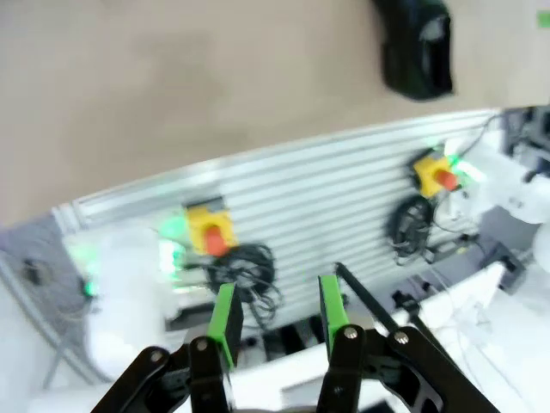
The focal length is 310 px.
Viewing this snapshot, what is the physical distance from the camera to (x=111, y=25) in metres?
0.260

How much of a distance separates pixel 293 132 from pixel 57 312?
5.701 ft

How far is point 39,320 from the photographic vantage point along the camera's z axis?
1.340 meters

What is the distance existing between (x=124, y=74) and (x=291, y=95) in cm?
20.0

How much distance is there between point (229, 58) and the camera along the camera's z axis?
0.321 meters

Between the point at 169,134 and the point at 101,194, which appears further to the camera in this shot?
the point at 101,194

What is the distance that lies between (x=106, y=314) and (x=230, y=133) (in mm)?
285

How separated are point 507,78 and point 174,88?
0.596m

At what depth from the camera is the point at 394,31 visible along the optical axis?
31.5cm

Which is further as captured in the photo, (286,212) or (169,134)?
(286,212)

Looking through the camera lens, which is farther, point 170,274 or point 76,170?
point 170,274

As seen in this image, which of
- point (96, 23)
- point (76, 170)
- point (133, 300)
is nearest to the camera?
point (96, 23)

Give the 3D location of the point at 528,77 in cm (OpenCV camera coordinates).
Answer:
(54.7, -29.1, 47.2)

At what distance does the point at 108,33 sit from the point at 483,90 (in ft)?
1.926

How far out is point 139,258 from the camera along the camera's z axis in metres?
0.471

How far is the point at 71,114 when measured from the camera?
291mm

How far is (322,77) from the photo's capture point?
1.196ft

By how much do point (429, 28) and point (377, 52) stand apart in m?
0.094

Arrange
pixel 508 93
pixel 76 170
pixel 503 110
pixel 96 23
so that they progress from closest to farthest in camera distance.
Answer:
1. pixel 96 23
2. pixel 76 170
3. pixel 508 93
4. pixel 503 110

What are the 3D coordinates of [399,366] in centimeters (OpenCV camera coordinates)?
(4.0, 5.1, 8.9)

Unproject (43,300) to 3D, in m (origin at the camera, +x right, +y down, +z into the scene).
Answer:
(-1.280, 0.486, 1.320)

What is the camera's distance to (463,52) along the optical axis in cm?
40.1

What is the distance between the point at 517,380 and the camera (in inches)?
40.25
